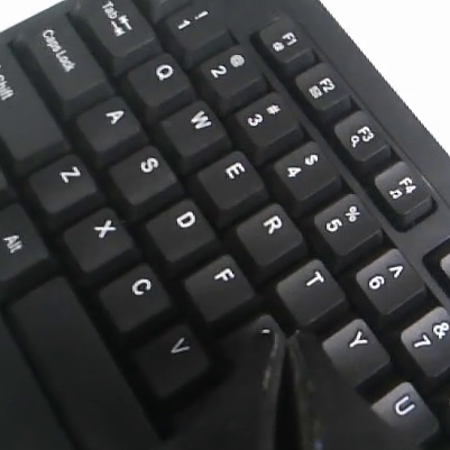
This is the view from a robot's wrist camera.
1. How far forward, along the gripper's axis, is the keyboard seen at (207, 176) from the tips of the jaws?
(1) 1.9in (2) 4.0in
1
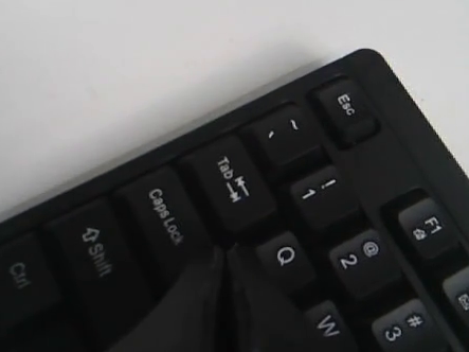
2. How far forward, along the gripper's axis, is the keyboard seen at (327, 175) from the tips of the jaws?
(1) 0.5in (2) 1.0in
2
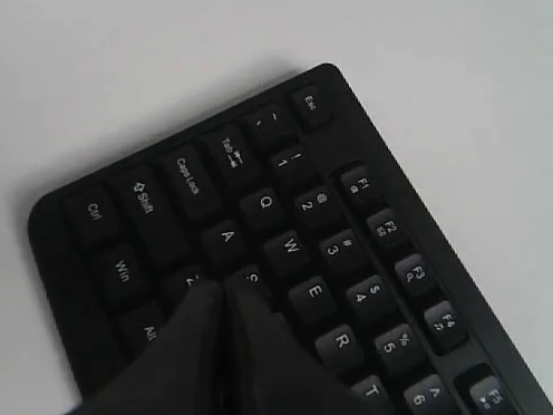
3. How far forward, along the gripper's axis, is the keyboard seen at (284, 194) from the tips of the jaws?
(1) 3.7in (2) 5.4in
1
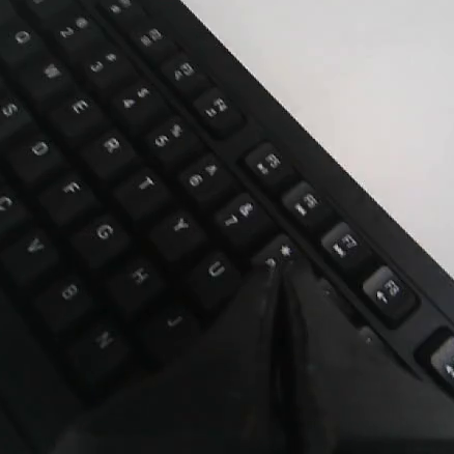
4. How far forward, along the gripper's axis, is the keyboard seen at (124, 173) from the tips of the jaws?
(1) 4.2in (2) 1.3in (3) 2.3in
3
